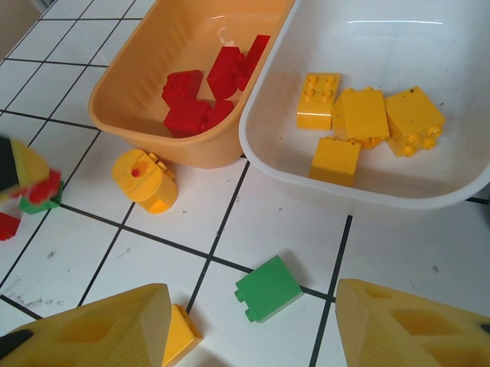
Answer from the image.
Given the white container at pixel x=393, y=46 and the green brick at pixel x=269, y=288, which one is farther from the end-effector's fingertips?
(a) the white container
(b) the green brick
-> a
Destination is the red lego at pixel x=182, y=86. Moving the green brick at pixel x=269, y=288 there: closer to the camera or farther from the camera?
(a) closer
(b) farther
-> b
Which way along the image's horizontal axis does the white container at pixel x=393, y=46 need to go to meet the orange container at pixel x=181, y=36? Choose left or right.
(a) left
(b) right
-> a
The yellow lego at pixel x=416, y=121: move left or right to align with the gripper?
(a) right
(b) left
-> b
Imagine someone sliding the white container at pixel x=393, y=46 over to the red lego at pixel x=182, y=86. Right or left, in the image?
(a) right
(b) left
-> b
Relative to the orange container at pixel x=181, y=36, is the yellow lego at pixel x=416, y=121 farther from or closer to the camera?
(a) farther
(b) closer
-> b
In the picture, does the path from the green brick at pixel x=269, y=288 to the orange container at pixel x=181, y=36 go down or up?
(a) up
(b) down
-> a
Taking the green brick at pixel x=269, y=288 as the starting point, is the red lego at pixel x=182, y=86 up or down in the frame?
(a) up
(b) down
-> a
